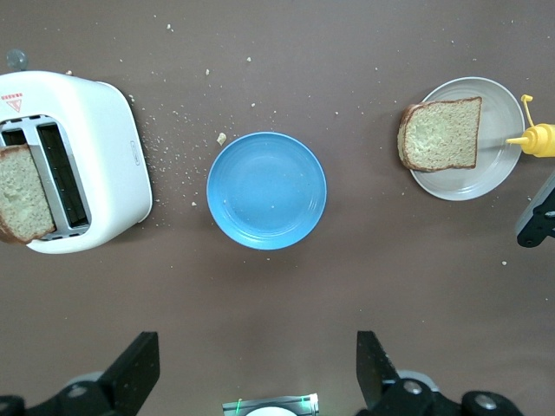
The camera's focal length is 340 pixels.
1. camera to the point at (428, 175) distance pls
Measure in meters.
It's 0.570m away.
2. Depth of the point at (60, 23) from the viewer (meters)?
The depth is 0.507m.
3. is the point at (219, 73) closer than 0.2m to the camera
No
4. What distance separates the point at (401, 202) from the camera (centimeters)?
Somewhere near 59.2cm.
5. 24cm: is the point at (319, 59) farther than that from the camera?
Yes
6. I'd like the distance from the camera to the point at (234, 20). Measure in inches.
Roughly 20.2in from the viewpoint.
